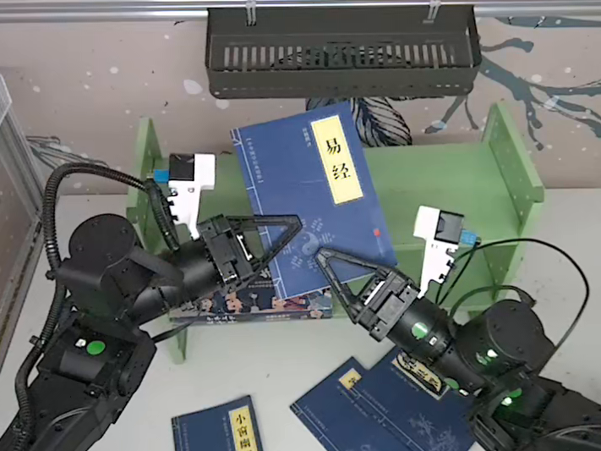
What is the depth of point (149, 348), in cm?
56.4
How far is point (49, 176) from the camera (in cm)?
52.8
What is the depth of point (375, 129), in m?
1.16
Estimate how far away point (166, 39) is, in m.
1.01
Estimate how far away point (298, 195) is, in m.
0.63
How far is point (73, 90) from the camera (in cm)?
108.1
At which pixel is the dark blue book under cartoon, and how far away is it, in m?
(346, 410), 0.928 m
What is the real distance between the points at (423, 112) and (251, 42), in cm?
35.9
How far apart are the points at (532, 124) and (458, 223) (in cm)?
65.2
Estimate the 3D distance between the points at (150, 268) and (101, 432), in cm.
14.8
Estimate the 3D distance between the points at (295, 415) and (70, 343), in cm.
46.3
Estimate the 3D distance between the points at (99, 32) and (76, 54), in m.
0.06
